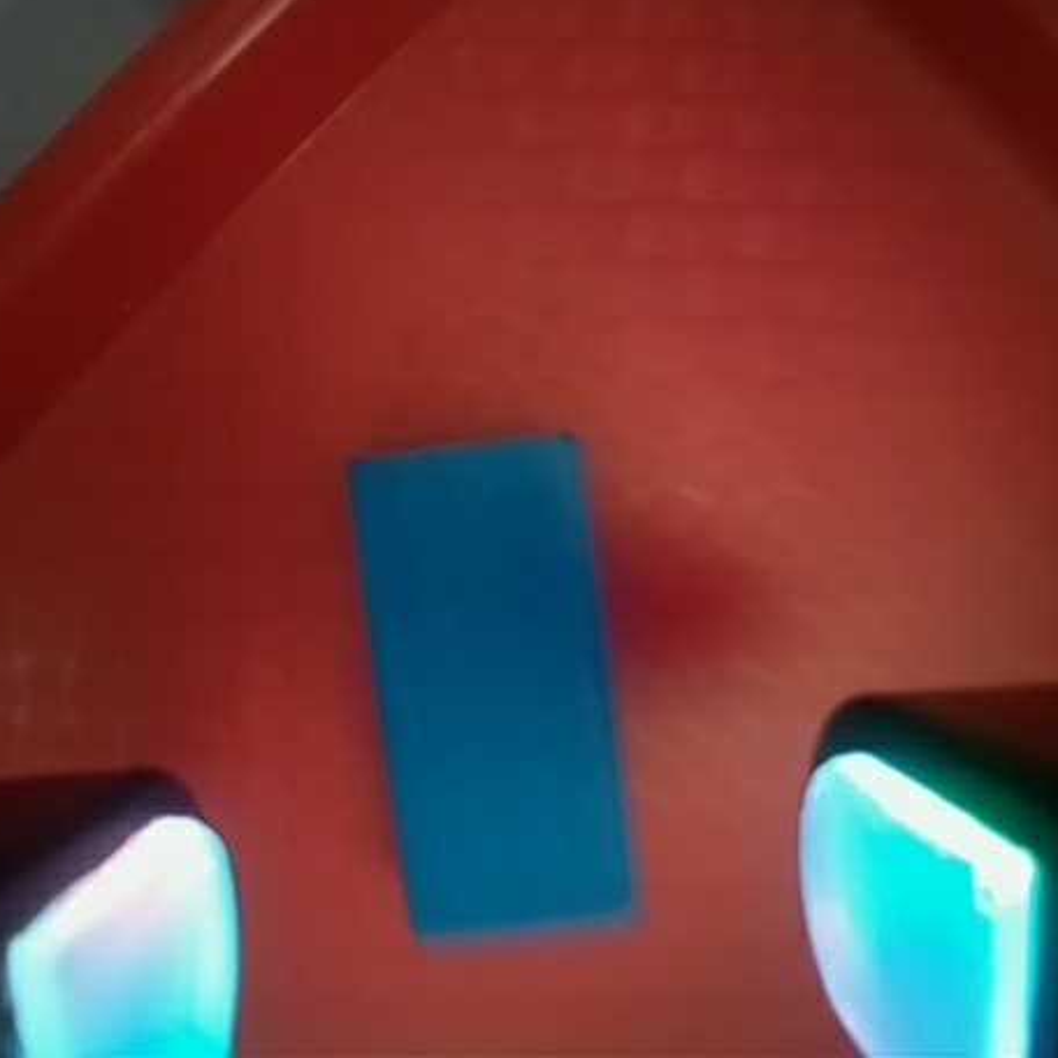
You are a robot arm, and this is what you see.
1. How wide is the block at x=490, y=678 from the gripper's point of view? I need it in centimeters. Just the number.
3.3
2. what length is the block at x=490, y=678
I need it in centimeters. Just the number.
7.0
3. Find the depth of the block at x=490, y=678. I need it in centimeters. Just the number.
10.9
